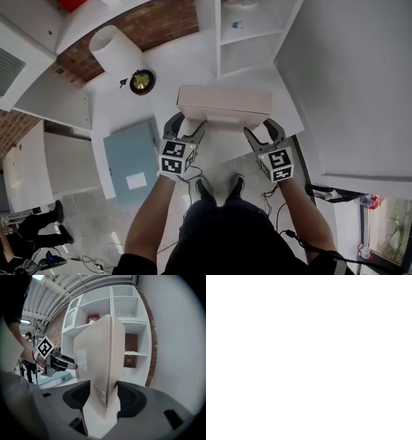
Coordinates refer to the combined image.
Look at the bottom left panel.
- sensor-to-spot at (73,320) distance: 0.433 meters
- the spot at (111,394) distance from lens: 0.080 meters
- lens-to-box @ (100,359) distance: 0.083 meters
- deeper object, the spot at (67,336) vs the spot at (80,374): the spot at (67,336)
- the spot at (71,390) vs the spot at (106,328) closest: the spot at (71,390)
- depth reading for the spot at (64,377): 0.331 meters
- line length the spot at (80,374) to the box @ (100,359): 0.100 meters
